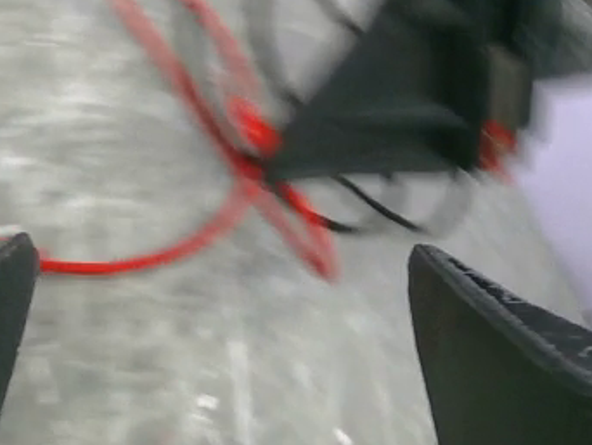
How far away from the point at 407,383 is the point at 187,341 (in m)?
0.19

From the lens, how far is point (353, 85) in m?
0.26

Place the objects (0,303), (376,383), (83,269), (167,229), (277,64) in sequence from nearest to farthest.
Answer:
(0,303)
(83,269)
(167,229)
(376,383)
(277,64)

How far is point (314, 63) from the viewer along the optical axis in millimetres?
579

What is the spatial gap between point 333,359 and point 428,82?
0.25 metres

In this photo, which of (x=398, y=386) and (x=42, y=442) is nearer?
(x=42, y=442)

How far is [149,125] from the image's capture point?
1.376 feet

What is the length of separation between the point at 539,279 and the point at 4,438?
0.58m

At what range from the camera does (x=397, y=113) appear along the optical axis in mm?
258

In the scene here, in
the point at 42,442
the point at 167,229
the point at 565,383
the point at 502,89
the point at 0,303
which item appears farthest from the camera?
the point at 167,229

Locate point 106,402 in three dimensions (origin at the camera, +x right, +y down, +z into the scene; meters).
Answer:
(-0.093, 0.088, 0.333)

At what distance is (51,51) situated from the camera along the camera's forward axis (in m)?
0.39

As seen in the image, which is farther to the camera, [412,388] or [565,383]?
[412,388]

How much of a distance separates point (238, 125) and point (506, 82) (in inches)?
10.32

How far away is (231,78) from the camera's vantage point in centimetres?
49.3

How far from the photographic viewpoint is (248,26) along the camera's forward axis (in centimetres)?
53.2

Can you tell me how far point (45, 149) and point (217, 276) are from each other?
0.415ft

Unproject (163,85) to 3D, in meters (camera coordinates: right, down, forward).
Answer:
(-0.088, -0.091, 0.440)

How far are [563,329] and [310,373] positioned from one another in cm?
35.0

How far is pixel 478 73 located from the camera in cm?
24.4

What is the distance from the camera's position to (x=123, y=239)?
375mm

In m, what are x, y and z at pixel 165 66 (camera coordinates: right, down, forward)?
(-0.089, -0.106, 0.449)
